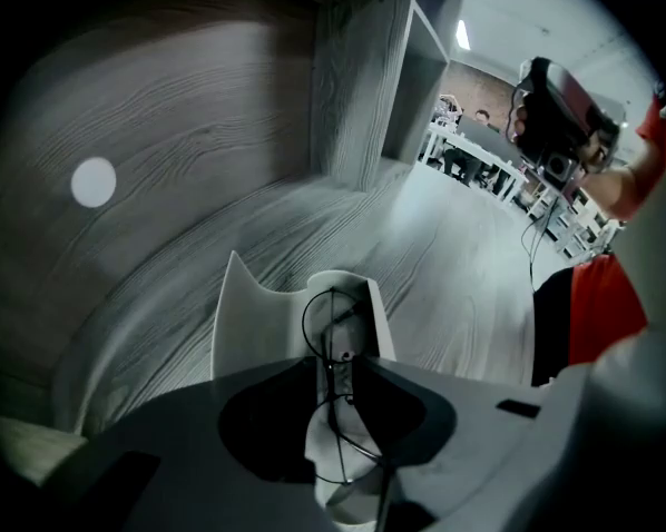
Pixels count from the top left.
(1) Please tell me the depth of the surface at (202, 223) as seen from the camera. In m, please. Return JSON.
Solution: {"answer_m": 0.177}
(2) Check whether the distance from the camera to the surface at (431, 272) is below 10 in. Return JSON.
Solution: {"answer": true}
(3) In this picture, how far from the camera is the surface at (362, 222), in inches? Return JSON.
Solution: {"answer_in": 8.0}
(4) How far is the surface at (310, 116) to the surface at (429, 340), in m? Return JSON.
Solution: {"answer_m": 0.342}
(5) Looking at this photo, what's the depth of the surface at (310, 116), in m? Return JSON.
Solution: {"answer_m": 0.219}
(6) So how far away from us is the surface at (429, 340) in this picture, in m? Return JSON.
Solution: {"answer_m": 0.127}
